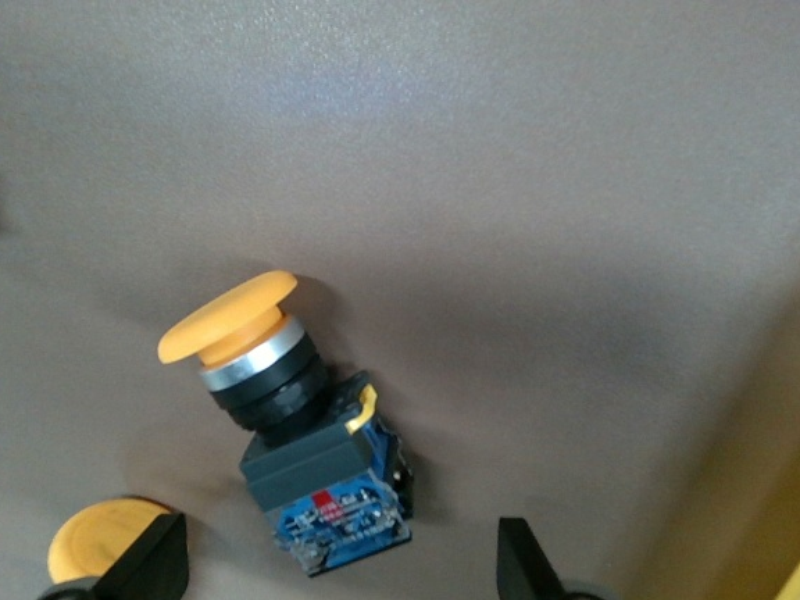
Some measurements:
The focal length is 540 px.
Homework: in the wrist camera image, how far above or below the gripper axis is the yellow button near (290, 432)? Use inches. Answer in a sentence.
The up/down offset of the yellow button near (290, 432) from the tool axis, in the end effector's frame, is 1.5in up.

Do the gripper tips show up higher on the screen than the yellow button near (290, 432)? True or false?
False.

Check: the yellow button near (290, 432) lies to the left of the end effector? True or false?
true

